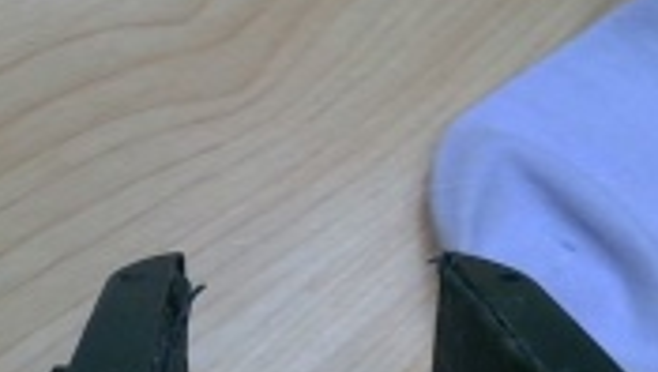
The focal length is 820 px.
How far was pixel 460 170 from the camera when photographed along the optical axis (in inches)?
7.39

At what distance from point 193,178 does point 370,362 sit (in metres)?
0.06

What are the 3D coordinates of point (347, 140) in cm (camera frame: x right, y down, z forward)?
(0.4, -1.0, 19.5)

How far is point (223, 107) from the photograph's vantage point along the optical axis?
193 mm

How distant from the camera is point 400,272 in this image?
17.8 centimetres

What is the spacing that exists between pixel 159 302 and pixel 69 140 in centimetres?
10.3

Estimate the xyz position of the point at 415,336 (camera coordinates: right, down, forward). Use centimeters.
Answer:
(1.8, 3.1, 17.1)

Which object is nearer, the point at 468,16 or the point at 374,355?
the point at 374,355

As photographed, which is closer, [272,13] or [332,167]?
[332,167]

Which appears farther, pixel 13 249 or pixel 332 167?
pixel 332 167

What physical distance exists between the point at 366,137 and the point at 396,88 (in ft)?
0.06

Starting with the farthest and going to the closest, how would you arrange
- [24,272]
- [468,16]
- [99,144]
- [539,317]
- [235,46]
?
[468,16] → [235,46] → [99,144] → [24,272] → [539,317]

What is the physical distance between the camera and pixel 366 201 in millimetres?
187

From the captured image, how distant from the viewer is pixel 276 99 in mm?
198

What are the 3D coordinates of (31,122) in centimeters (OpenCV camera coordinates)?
(-6.7, -1.5, 18.1)

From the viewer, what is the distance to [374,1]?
0.22 m

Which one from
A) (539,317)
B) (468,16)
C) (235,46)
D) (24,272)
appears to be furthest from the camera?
(468,16)

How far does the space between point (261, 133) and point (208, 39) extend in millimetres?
30

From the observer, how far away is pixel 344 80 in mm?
205

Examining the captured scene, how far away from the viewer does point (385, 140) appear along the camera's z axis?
0.646 ft

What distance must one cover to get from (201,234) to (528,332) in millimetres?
102

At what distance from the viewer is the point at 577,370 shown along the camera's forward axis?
0.250ft

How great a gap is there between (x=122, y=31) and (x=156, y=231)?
0.186 ft
